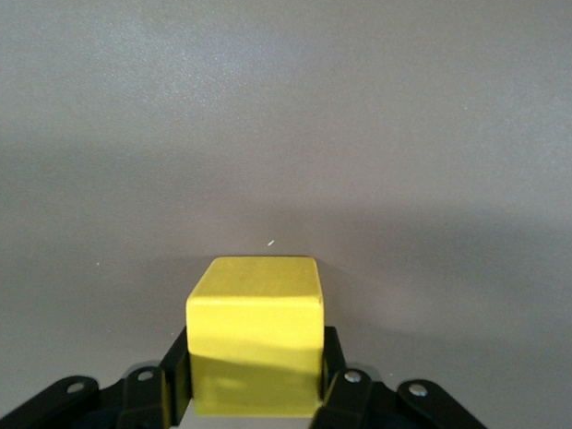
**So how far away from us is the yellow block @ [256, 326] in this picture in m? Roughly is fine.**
approximately 0.13 m

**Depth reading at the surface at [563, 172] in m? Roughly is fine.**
approximately 0.16 m

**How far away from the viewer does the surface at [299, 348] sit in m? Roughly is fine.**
approximately 0.13 m

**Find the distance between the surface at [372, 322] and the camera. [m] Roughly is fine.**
approximately 0.18 m

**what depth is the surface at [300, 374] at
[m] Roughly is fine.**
approximately 0.13 m

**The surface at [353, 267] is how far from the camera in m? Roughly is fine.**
approximately 0.17 m

